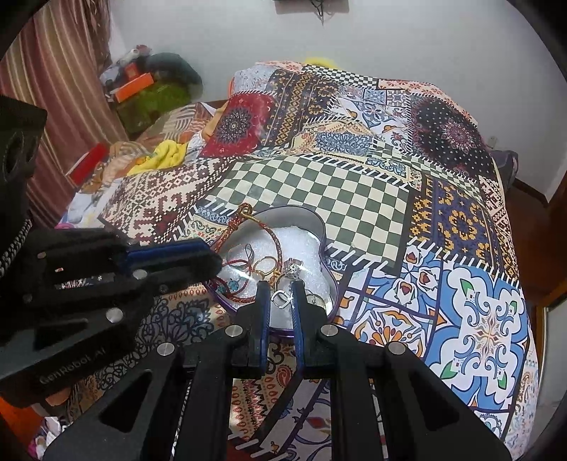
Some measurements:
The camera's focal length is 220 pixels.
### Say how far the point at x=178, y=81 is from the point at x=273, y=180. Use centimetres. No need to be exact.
165

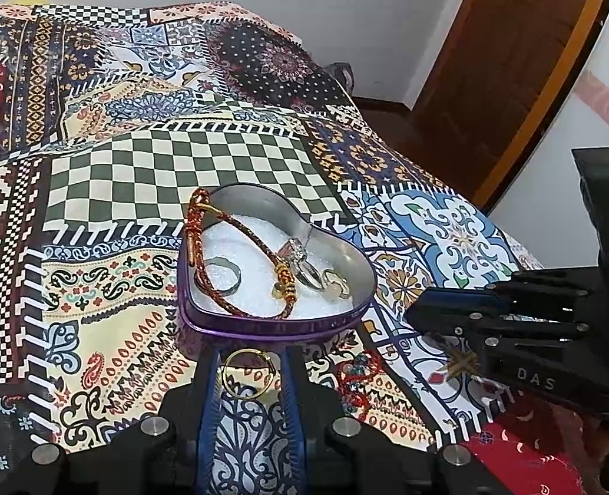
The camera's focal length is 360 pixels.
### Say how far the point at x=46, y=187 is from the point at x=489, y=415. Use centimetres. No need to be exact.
30

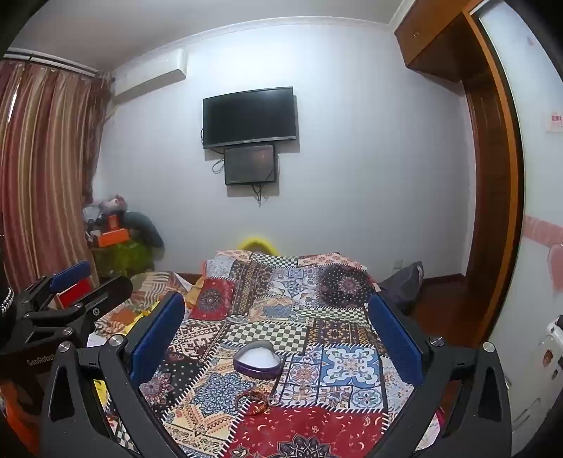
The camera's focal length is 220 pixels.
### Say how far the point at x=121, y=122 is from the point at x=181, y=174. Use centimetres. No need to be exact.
107

